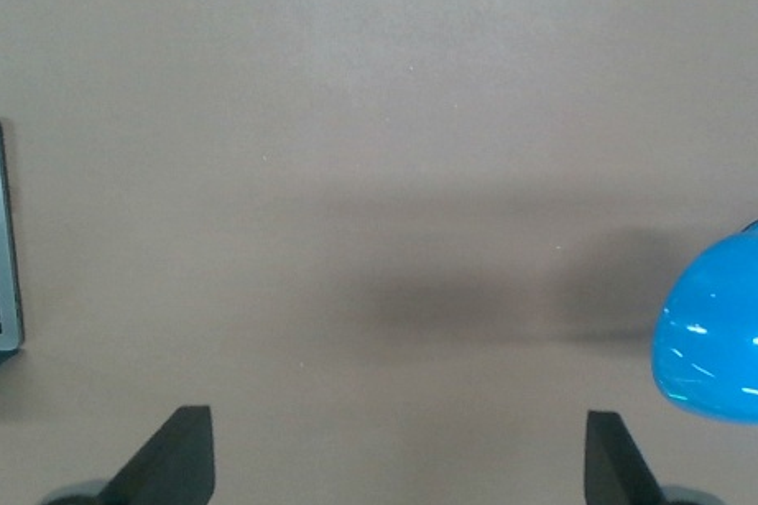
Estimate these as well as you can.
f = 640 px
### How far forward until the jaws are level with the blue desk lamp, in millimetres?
167 mm along the approach axis.

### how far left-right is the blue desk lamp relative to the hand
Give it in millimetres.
177 mm right or so.

